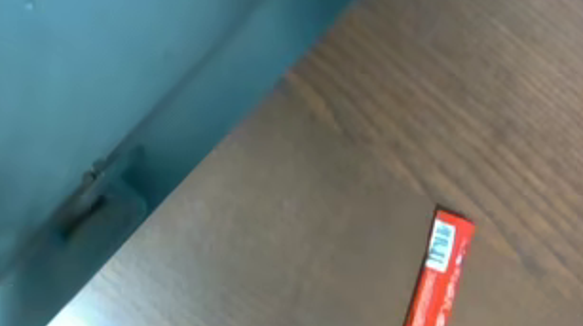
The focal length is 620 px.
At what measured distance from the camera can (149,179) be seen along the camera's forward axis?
145mm

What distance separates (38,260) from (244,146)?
293mm

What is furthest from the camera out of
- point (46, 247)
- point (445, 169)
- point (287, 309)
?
point (445, 169)

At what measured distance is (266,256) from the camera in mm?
424

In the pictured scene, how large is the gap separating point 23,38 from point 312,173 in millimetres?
217

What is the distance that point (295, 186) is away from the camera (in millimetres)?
433

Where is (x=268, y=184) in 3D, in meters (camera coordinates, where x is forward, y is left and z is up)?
(0.429, 0.017, -0.015)

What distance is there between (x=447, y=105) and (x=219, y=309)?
0.219 m

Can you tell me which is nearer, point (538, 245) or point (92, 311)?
point (92, 311)

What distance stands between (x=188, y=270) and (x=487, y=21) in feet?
0.932

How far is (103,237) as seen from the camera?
14.0 centimetres

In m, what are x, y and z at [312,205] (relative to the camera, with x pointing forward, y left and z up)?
(0.434, -0.013, -0.030)

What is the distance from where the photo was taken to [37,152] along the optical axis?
39.2 centimetres

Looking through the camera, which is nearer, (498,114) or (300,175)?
(300,175)

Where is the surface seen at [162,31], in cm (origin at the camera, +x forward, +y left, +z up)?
(41.6, 8.9, 9.0)

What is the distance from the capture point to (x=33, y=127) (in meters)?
0.392

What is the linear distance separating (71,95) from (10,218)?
0.091 metres

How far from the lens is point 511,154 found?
47.0 centimetres

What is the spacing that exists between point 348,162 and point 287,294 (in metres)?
0.102

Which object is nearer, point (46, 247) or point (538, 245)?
point (46, 247)

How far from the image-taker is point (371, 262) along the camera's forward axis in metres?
0.439

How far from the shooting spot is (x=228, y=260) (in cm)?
41.8

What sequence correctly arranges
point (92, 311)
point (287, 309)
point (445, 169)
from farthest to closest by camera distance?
point (445, 169) > point (287, 309) > point (92, 311)
